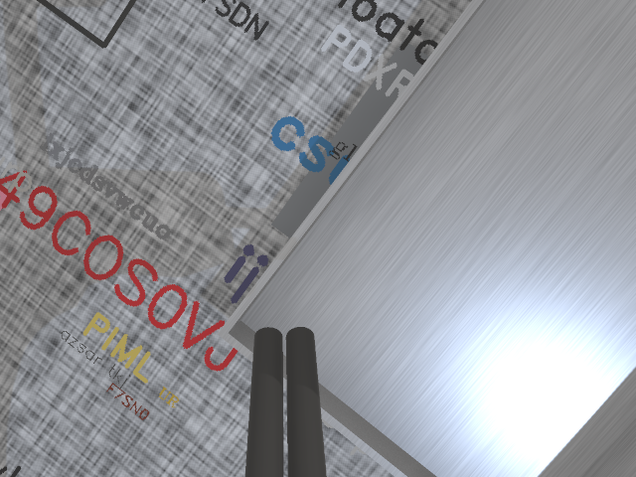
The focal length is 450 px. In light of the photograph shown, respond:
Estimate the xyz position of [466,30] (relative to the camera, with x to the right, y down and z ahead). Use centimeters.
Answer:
(7.4, -10.5, 23.4)

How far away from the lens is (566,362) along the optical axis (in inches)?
9.38

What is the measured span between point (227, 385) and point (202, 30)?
0.643 ft

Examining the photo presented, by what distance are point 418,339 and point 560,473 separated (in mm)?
98

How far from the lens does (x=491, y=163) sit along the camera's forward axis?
9.29 inches

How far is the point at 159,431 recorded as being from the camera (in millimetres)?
253

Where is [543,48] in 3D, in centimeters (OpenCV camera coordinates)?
(11.1, -9.4, 23.3)

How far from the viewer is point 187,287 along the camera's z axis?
9.81 inches

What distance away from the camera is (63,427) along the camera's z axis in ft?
0.840

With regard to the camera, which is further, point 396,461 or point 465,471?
point 465,471

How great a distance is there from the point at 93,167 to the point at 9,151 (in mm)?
53

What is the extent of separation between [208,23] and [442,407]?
0.241 m

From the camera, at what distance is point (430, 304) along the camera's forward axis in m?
0.240

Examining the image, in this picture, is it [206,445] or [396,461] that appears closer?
[396,461]

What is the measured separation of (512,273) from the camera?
238mm

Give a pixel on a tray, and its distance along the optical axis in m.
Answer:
(518, 251), 0.237 m

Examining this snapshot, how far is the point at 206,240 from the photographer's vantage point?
0.248m
